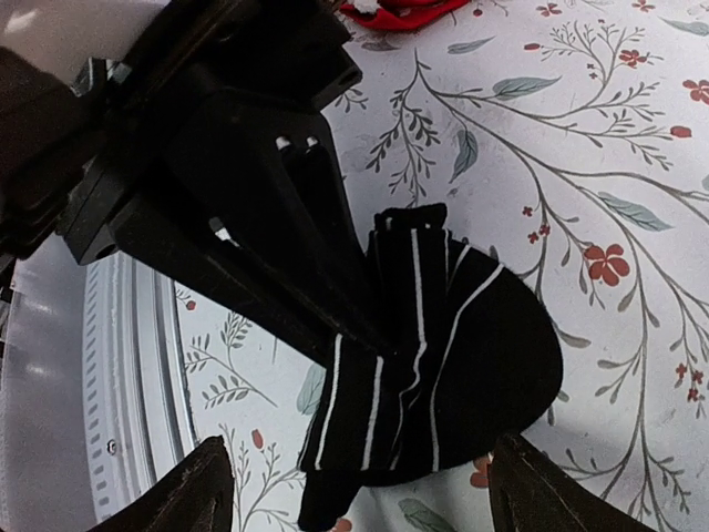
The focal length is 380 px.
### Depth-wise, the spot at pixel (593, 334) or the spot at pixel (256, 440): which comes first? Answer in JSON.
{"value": "spot at pixel (593, 334)"}

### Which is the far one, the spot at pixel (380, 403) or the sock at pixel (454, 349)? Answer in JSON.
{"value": "sock at pixel (454, 349)"}

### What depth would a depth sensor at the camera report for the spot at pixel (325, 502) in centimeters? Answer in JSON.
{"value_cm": 8.5}

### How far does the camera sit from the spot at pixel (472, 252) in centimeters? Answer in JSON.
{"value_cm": 12.4}

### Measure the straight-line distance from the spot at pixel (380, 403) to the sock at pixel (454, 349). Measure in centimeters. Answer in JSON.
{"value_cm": 3.5}

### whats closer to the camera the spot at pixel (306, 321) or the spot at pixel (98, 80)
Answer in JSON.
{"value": "spot at pixel (98, 80)"}

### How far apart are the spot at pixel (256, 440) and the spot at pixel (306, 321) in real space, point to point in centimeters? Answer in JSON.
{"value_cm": 7.5}

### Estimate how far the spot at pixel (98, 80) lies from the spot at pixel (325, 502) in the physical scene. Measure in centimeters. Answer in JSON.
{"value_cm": 11.8}

